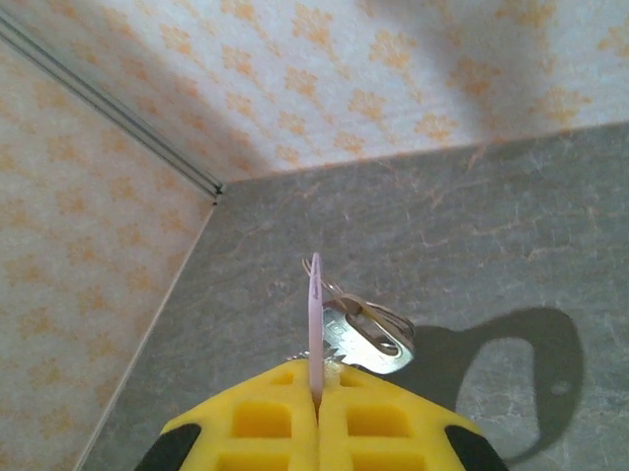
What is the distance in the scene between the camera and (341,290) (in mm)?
513

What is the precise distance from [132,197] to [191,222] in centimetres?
14.2

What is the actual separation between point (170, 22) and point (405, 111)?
1.096ft

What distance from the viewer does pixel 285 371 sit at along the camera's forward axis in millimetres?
83

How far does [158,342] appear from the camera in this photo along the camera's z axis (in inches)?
28.08

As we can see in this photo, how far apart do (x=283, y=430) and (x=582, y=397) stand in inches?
13.02

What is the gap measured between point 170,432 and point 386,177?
1.764 feet

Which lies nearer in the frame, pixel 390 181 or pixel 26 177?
pixel 390 181

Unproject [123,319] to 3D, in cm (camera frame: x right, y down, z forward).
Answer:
(-38.5, 16.9, 80.1)

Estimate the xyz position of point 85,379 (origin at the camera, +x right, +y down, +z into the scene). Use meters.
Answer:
(-0.432, 0.272, 0.752)

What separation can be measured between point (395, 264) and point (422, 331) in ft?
0.311

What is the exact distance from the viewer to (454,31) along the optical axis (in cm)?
38.7

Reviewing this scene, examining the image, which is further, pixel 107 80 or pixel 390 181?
pixel 107 80

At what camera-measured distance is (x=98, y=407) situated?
30.33 inches

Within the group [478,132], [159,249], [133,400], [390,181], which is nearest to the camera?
[478,132]

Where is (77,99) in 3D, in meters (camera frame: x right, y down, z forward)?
(-0.440, -0.252, 0.734)

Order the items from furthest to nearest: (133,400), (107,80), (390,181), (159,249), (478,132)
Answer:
(159,249) > (107,80) > (133,400) > (390,181) > (478,132)

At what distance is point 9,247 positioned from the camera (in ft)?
2.188

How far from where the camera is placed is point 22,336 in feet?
2.241

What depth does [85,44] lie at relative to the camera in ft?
2.092

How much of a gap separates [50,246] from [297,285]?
47.1 cm

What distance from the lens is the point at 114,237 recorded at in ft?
2.583

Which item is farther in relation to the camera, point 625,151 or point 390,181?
point 390,181
